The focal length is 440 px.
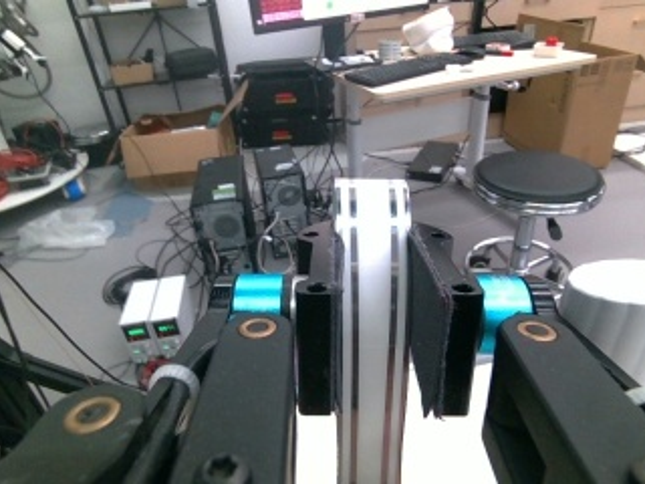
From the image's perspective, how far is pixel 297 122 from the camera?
2.649 m

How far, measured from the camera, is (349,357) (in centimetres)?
9.2

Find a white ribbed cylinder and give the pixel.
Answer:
(639, 303)

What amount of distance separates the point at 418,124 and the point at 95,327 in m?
1.588

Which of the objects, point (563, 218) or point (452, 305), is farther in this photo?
point (563, 218)

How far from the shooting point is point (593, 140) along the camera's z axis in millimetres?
2083

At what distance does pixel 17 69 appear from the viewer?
2.362 metres

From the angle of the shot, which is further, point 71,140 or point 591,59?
point 71,140

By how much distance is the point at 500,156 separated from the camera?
1252mm

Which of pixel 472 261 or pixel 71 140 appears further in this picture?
pixel 71 140

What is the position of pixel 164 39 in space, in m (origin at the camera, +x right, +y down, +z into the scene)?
(-0.936, -1.198, 2.588)

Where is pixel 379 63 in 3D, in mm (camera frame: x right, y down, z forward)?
(197, -611, 1493)

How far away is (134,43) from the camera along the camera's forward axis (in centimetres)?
257.4

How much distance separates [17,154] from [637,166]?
125.66 inches

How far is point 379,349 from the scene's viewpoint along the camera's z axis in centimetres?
9.1

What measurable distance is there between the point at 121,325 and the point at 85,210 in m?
1.258

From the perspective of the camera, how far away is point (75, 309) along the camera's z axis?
61.94 inches

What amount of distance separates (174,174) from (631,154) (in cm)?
238.9
